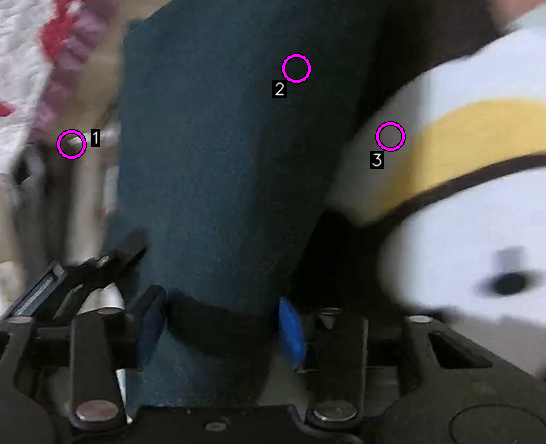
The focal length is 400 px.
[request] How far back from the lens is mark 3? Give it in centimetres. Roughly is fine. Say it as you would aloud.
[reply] twenty centimetres
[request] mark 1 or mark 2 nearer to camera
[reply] mark 2
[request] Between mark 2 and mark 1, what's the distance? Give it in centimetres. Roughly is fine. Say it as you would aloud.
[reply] fifty-six centimetres
